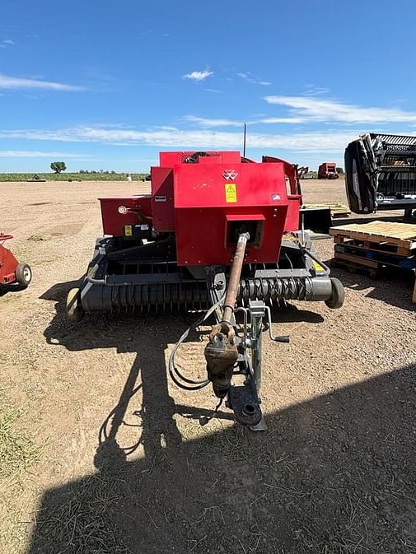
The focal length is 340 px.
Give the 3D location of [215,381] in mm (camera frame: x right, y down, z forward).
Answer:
(42, 609, 2023)

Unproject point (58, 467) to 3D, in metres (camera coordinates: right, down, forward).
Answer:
(-1.08, 1.37, 2.49)

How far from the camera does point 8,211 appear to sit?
15.6 meters

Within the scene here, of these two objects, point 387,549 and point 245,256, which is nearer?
point 387,549

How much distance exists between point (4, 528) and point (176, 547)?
105 centimetres

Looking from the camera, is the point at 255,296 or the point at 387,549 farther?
the point at 255,296

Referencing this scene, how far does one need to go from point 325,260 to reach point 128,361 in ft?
17.3

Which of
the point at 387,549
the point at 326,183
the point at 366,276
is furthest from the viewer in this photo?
the point at 326,183

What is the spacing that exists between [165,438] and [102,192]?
84.8ft

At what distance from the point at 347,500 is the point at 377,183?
732cm

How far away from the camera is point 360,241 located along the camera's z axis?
6611 mm

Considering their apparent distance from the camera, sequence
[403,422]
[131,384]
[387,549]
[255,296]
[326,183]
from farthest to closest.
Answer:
[326,183] → [255,296] → [131,384] → [403,422] → [387,549]

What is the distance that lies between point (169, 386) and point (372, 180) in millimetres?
6653

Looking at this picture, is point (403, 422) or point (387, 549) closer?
point (387, 549)

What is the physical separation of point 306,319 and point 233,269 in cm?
245

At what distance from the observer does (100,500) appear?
2.25 meters

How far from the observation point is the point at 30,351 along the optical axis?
398 centimetres

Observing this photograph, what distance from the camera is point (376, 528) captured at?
2.10 m

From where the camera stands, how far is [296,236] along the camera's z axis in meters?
5.05

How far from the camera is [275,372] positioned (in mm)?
3548

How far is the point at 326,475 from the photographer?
7.96 ft

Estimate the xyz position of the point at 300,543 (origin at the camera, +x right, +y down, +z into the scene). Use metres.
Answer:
(0.52, 1.51, 2.03)

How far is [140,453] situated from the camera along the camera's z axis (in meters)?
2.60
